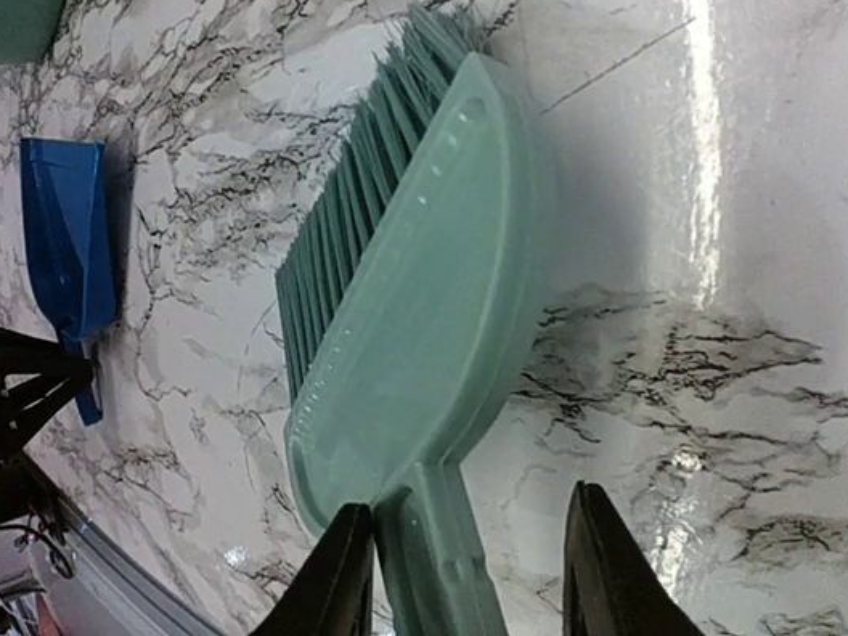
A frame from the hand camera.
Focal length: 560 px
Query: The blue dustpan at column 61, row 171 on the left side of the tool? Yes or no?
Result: yes
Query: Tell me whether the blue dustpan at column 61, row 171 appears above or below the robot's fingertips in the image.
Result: above
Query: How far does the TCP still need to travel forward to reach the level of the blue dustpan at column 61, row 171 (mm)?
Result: around 209mm
